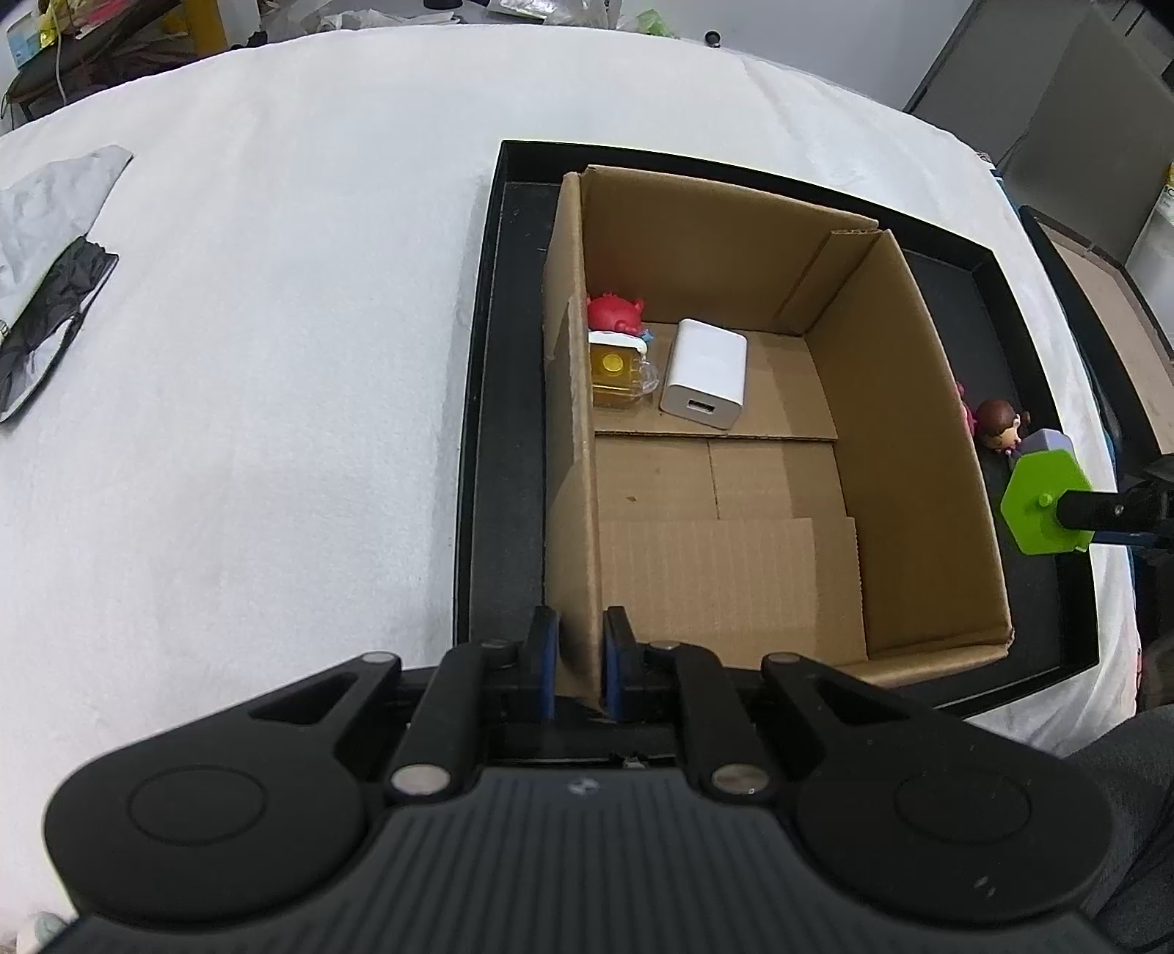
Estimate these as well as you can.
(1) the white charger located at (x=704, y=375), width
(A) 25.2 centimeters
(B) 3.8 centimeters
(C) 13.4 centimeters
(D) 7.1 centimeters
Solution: (B)
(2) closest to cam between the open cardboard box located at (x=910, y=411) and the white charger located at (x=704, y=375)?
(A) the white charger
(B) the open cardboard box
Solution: (B)
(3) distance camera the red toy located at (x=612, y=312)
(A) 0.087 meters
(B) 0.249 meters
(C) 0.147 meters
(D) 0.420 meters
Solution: (B)
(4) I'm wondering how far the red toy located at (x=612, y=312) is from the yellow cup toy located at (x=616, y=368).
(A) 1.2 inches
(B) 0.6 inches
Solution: (A)
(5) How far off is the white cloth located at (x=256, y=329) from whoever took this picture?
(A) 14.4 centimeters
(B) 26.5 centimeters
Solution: (B)
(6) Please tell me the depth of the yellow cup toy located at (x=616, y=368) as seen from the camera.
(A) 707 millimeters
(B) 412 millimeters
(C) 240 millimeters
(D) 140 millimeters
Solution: (C)
